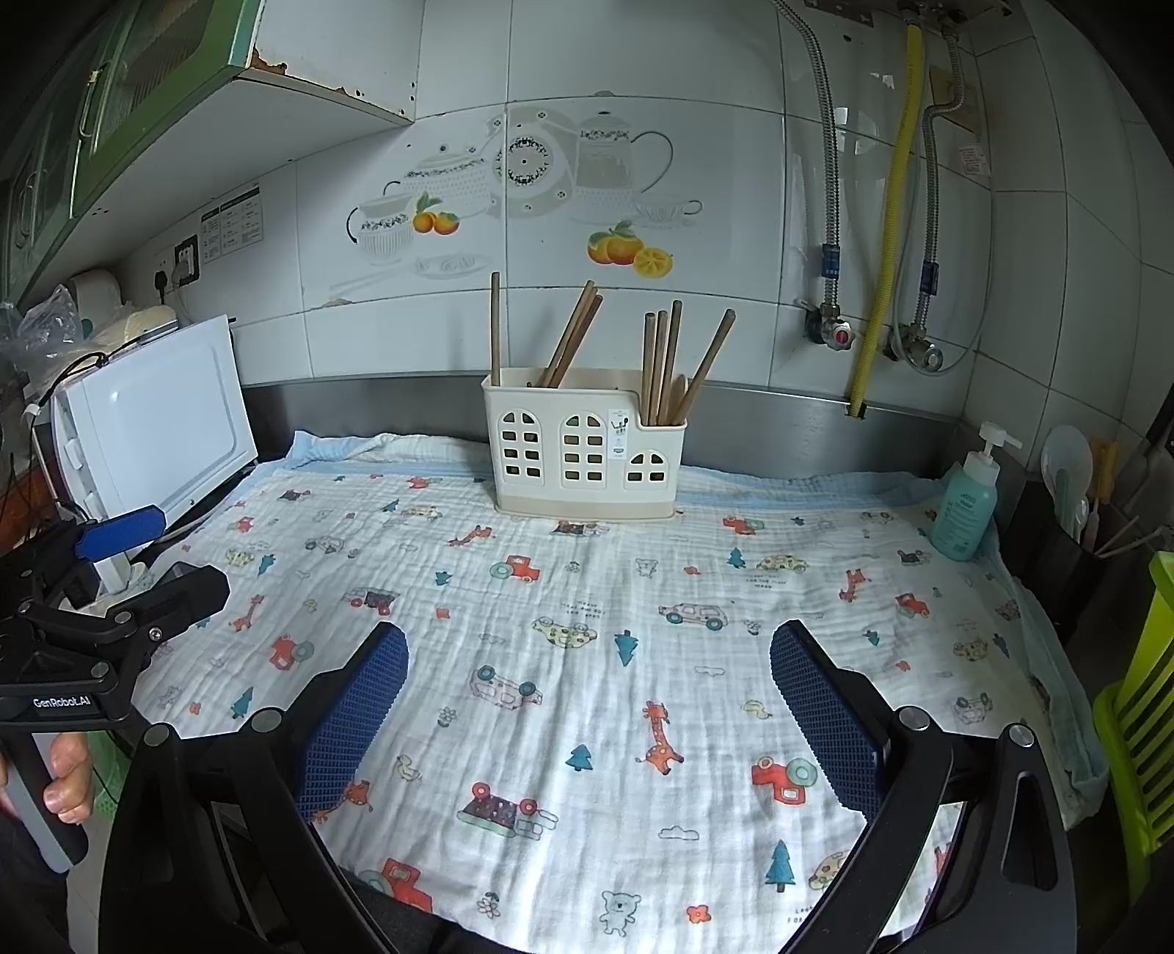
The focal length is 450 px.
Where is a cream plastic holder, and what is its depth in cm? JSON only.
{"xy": [572, 448], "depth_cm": 42.8}
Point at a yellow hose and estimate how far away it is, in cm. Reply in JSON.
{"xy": [894, 190], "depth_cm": 31.7}
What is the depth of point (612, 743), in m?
0.254
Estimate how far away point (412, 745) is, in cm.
24.4
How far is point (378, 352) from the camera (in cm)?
56.6
